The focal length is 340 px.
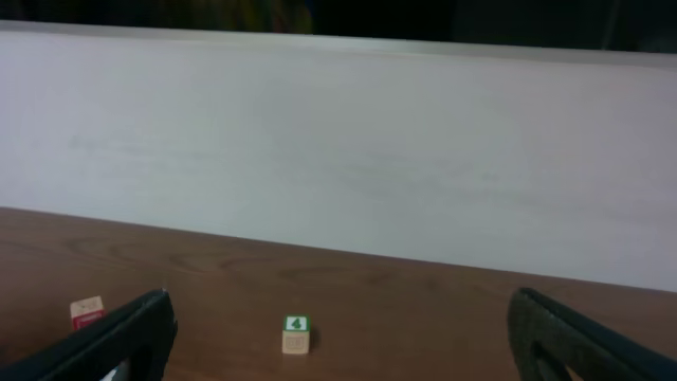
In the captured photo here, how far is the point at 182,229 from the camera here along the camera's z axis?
0.70m

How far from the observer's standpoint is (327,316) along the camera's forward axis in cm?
45.3

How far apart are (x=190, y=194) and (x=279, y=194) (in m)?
0.18

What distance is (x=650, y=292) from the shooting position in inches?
22.74

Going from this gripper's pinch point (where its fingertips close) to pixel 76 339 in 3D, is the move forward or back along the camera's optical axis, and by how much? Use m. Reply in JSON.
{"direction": "back", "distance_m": 0.026}

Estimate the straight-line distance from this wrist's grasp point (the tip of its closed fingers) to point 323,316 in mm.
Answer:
382

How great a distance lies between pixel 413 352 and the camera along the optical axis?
40.1 cm

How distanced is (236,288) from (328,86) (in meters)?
0.36

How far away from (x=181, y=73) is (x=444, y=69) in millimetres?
463

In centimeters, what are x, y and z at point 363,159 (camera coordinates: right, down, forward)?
(5.0, -5.3, 61.2)

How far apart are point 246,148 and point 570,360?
0.62 metres

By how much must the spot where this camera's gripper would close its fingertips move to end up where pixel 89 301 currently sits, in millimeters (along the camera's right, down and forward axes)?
(-290, 97, 305)

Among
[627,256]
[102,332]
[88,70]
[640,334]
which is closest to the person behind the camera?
[102,332]

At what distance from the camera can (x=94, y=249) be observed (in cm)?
57.4

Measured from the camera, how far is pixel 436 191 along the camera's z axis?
1.996ft

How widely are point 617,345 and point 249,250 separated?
598 millimetres

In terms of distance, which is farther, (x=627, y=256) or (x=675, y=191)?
(x=627, y=256)

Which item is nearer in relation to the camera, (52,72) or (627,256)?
(627,256)

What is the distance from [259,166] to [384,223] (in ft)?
0.84

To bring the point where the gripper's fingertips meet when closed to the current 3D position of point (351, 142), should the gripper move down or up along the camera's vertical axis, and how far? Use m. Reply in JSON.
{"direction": "up", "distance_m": 0.117}

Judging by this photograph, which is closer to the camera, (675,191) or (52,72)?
(675,191)

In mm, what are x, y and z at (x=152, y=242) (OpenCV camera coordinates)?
(-329, 97, 615)

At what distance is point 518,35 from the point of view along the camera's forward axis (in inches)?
22.34

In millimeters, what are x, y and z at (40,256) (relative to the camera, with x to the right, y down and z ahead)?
(-468, 107, 539)

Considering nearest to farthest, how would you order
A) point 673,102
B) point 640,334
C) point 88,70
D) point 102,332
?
1. point 102,332
2. point 640,334
3. point 673,102
4. point 88,70

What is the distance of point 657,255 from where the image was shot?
583 mm

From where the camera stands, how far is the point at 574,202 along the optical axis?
58.1 cm
